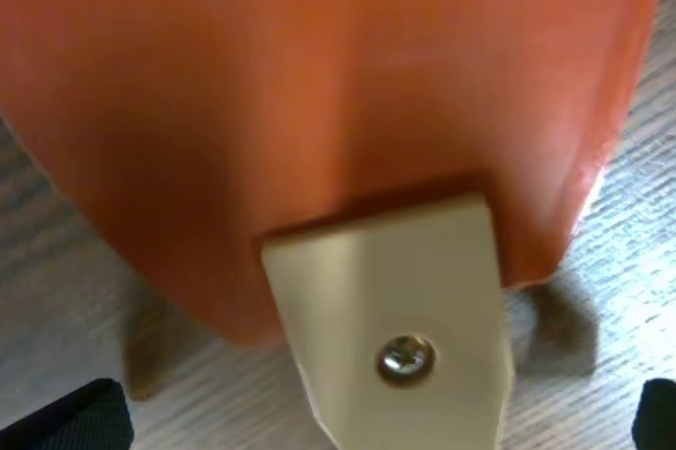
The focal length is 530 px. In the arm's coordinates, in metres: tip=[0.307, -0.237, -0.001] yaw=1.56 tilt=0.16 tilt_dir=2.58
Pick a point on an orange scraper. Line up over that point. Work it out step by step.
Orange scraper: pixel (312, 99)
Spot straight below the gripper: (374, 406)
Error right in the image ≈ -0.010 m
Error up in the image ≈ 0.054 m
Image right, in the arm's axes = (cos(yaw), sin(yaw)) = (cos(1.56), sin(1.56)) = (0.011, 1.000)
Image up, in the arm's axes = (-sin(yaw), cos(yaw)) = (-1.000, 0.011)
Move = error right × image right + error up × image up = -0.010 × (0.011, 1.000) + 0.054 × (-1.000, 0.011) = (-0.054, -0.009) m
New position = tip + move = (0.307, -0.237) + (-0.054, -0.009) = (0.253, -0.246) m
Distance to move = √((-0.054)² + (-0.009)²) = 0.055 m
Lined up to begin with (within 0.02 m)? 0.055 ≥ 0.02, so no
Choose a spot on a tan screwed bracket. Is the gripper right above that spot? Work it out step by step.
Tan screwed bracket: pixel (385, 278)
Spot straight below the gripper: (374, 406)
Error right in the image ≈ 0.001 m
Error up in the image ≈ 0.028 m
Image right, in the arm's axes = (cos(yaw), sin(yaw)) = (cos(1.56), sin(1.56)) = (0.011, 1.000)
Image up, in the arm's axes = (-sin(yaw), cos(yaw)) = (-1.000, 0.011)
Move = error right × image right + error up × image up = 0.001 × (0.011, 1.000) + 0.028 × (-1.000, 0.011) = (-0.028, 0.001) m
New position = tip + move = (0.307, -0.237) + (-0.028, 0.001) = (0.279, -0.236) m
Distance to move = √((-0.028)² + 0.001²) = 0.028 m
Lined up (within 0.02 m)? 0.028 ≥ 0.02, so no
